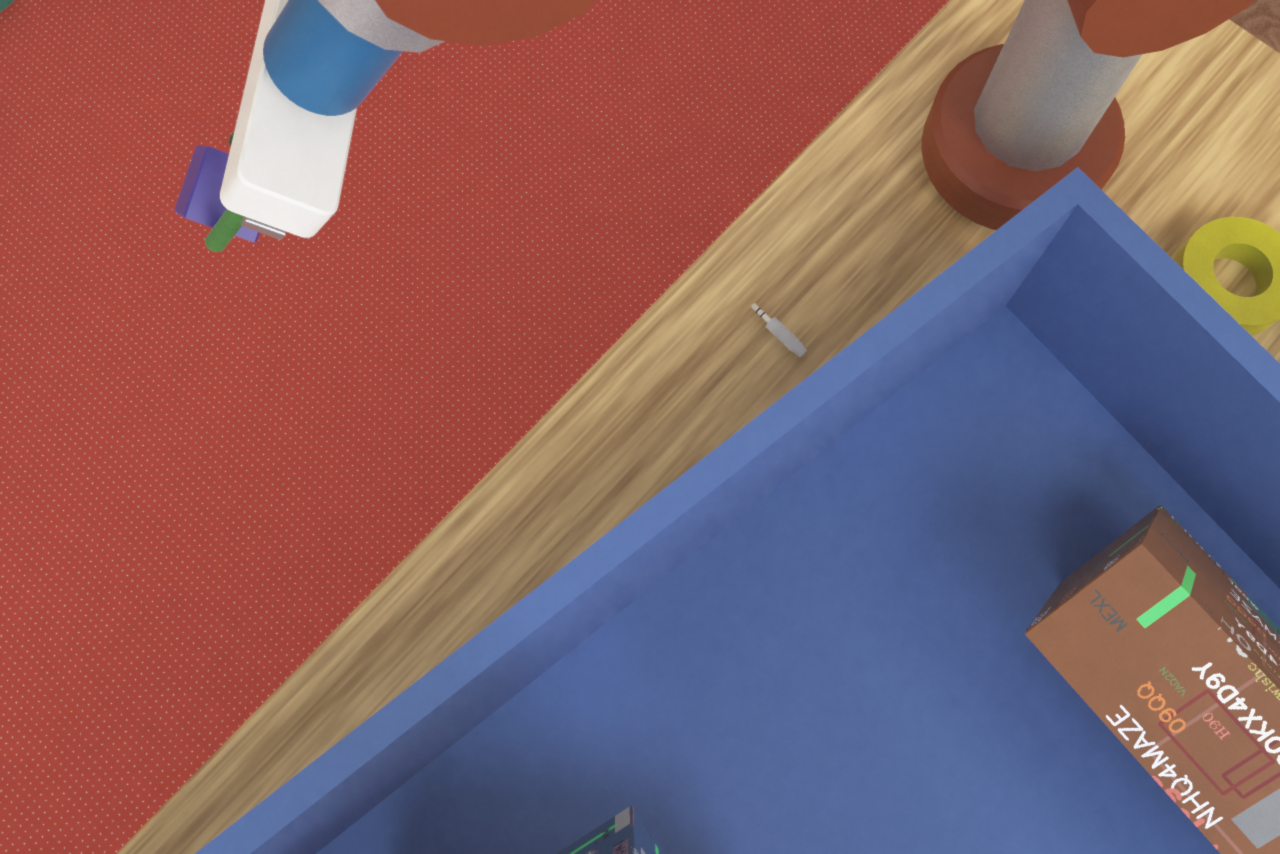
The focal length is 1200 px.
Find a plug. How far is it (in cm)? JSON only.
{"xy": [781, 332], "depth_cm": 65.1}
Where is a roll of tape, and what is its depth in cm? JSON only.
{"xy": [1243, 249], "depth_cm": 65.8}
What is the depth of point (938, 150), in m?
0.658
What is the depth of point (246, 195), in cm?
45.6
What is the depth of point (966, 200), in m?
0.661
